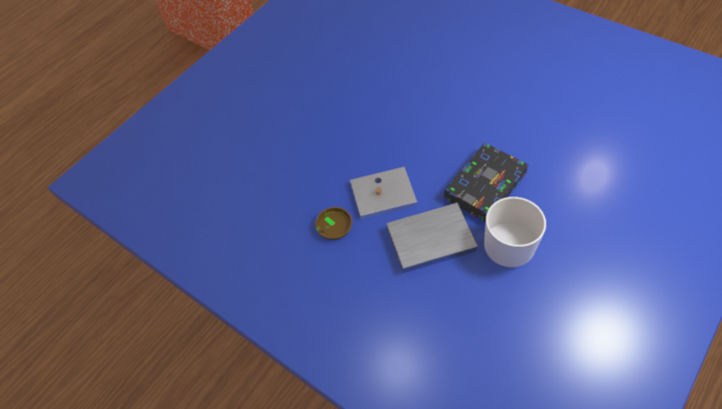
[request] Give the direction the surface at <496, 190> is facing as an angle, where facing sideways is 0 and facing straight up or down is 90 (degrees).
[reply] 90°
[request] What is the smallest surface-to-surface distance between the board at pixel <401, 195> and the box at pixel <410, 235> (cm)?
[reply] 2.7 centimeters
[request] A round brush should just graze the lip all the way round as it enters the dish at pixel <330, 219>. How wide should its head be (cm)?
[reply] 5.4 centimeters
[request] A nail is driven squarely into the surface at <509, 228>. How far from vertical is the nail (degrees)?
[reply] 0°
